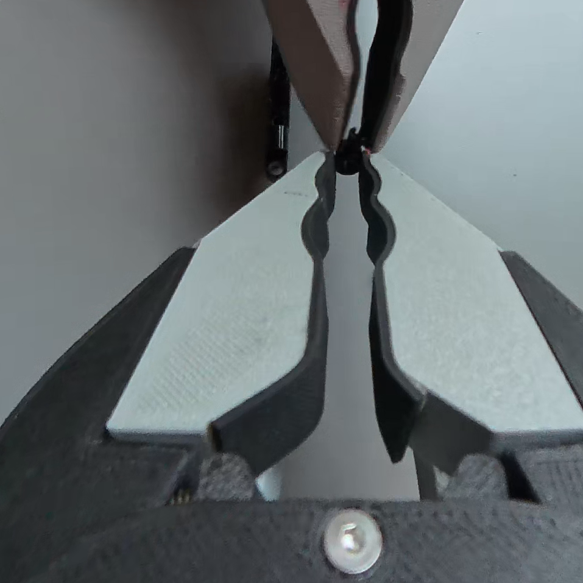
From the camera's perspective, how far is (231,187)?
17.8cm

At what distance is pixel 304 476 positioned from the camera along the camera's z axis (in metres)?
0.177

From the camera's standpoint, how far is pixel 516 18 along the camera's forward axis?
0.179m

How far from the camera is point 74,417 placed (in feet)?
0.241

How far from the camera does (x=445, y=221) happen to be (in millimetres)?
100

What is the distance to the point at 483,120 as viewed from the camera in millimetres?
179

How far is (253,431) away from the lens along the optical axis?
0.237 ft
